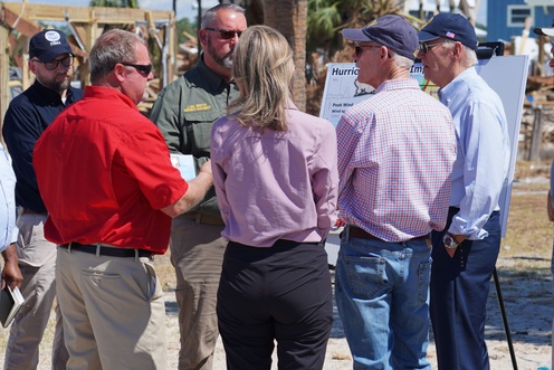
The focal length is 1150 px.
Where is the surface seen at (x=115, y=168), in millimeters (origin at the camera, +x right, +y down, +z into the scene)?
(-614, -63, 4383)

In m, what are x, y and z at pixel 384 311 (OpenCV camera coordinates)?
(0.42, 0.49, 4.39)

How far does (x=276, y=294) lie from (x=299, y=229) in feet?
0.82

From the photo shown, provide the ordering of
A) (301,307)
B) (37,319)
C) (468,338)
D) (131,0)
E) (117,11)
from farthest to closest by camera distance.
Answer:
(131,0)
(117,11)
(37,319)
(468,338)
(301,307)

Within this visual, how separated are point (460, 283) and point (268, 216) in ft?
3.81

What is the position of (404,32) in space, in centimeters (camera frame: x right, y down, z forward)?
(50, -59, 449)

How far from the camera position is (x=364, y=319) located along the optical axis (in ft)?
14.3

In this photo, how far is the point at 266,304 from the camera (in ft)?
13.5

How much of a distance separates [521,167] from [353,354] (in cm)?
1896

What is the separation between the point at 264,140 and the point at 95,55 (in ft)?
2.84

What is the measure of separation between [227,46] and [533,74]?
1137 inches

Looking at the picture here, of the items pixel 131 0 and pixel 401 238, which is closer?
pixel 401 238

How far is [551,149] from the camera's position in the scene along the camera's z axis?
25.1 metres

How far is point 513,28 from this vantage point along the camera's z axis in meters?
60.8

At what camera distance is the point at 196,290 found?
5.48m

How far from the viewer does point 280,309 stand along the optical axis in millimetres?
4126

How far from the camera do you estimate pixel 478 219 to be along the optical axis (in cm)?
475

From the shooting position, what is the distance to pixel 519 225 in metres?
14.9

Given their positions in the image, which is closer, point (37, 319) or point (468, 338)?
point (468, 338)

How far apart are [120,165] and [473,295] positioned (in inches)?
64.4

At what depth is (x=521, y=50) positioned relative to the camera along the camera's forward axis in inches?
1304

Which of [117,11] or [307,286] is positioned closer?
[307,286]

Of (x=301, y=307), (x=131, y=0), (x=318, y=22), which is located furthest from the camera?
(x=131, y=0)
